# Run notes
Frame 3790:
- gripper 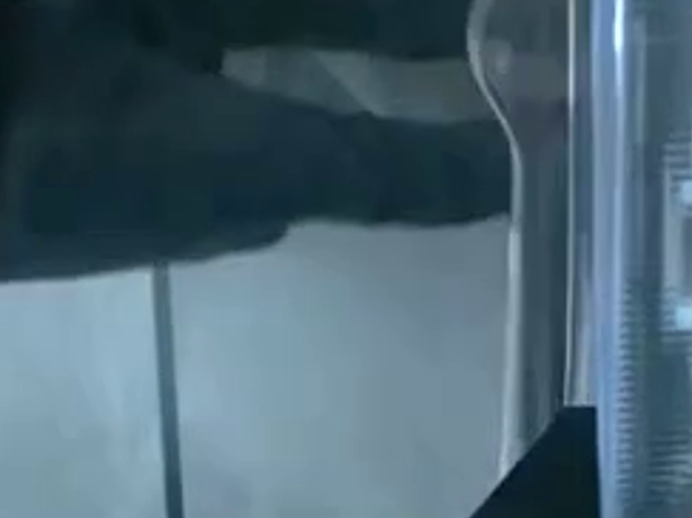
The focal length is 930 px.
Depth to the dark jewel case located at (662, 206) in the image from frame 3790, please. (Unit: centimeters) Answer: 6.3 centimeters
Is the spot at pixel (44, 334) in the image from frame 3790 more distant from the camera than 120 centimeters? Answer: yes
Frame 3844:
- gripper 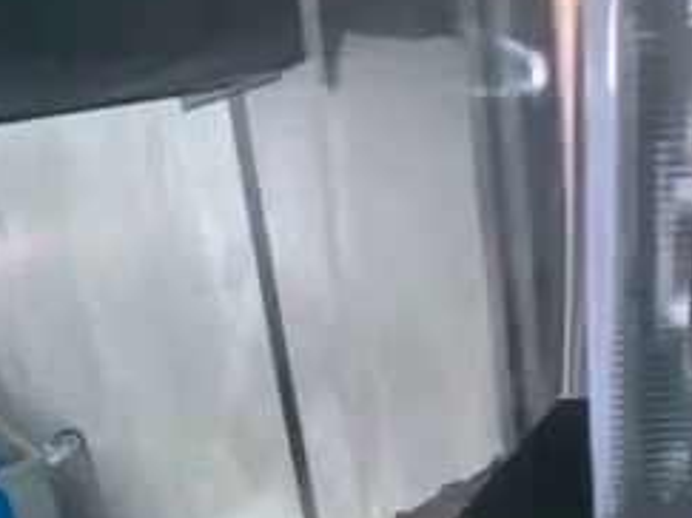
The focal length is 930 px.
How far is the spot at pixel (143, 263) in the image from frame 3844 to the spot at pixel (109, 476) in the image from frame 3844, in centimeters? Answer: 95.9 centimeters
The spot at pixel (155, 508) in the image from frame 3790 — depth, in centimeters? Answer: 222.3 centimeters
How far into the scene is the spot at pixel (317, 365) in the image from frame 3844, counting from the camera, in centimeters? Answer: 193.5 centimeters
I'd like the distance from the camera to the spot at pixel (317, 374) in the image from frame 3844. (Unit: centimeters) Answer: 194.6 centimeters
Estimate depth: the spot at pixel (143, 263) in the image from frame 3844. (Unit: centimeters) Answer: 248.6 centimeters
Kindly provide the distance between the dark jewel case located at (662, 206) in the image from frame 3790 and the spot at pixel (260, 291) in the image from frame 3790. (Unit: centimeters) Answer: 185.4 centimeters
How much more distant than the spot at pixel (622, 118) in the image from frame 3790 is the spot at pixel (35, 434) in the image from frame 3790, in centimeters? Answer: 256.2 centimeters
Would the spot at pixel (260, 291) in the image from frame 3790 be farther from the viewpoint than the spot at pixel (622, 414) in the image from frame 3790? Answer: yes
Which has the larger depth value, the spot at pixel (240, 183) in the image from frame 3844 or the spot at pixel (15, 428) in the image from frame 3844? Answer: the spot at pixel (15, 428) in the image from frame 3844
